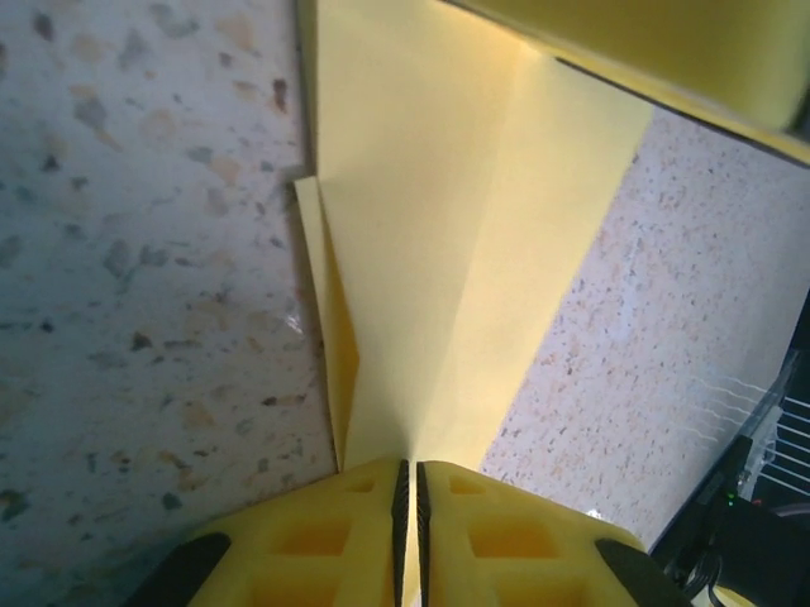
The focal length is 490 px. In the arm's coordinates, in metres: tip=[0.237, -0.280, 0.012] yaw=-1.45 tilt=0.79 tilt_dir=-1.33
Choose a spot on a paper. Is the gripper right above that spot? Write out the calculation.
Paper: pixel (430, 253)
Going straight down, the gripper lands at: (399, 475)
Gap right in the picture ≈ 0.007 m
Gap up in the picture ≈ 0.042 m
Picture right, in the arm's axes = (cos(yaw), sin(yaw)) = (cos(-1.45), sin(-1.45)) = (0.121, -0.993)
Picture up, in the arm's axes = (-sin(yaw), cos(yaw)) = (0.993, 0.121)
Move = gap right · picture right + gap up · picture up = 0.007 · (0.121, -0.993) + 0.042 · (0.993, 0.121) = (0.043, -0.002) m
Target = tip + move = (0.237, -0.280) + (0.043, -0.002) = (0.280, -0.282) m
Length of the move = √(0.043² + (-0.002)²) = 0.043 m
Lined up (within 0.02 m)? 0.043 ≥ 0.02, so no
